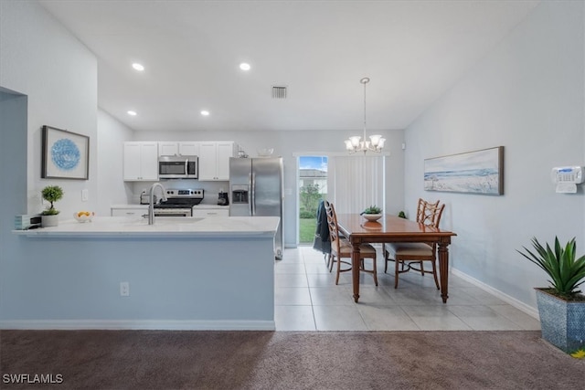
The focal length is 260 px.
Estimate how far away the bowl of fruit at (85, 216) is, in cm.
247.9
